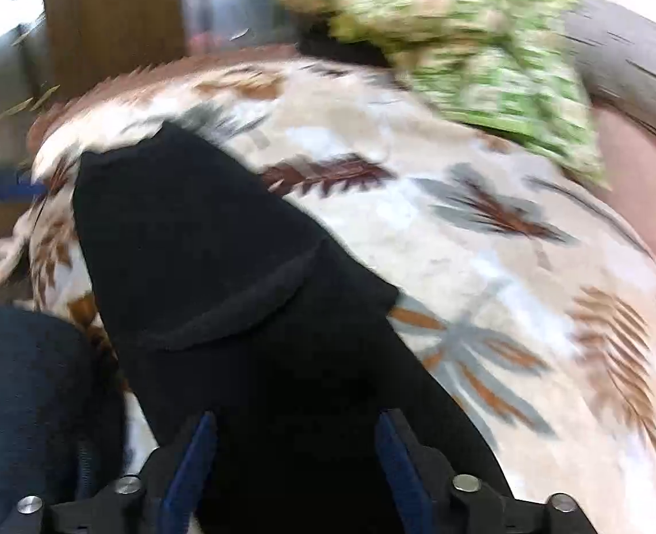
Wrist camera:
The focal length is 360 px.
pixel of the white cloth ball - No white cloth ball visible.
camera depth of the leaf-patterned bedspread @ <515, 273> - 244 mm.
